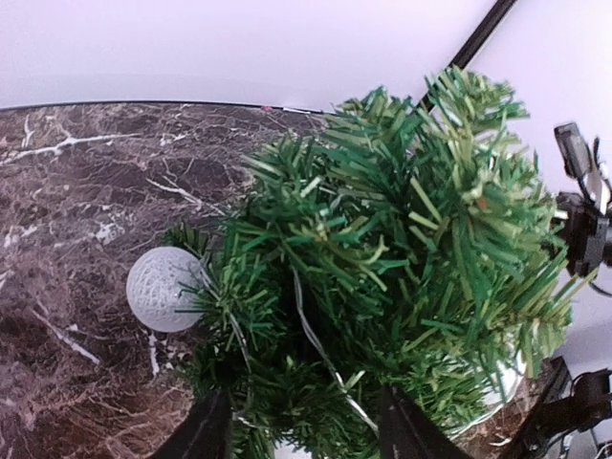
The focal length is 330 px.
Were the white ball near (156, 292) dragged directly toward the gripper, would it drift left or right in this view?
Right

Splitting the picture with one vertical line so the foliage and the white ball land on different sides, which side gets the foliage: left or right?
Right

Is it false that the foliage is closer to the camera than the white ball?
No

